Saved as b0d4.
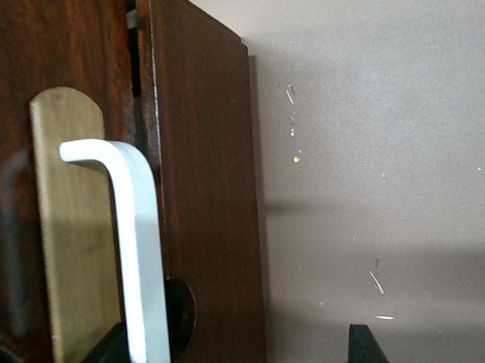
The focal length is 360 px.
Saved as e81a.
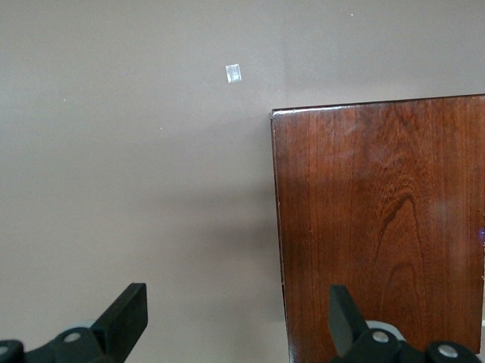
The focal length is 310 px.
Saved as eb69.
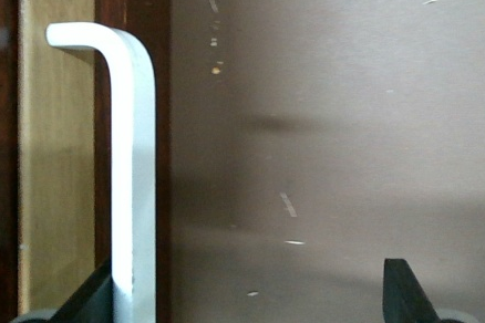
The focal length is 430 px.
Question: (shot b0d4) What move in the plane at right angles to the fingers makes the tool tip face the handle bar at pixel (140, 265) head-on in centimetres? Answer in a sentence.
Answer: That's 3.2 centimetres to the left and 4.2 centimetres up.

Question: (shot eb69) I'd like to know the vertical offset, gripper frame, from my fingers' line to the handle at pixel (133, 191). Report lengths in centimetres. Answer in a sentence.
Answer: Shift 3.9 centimetres up to line up.

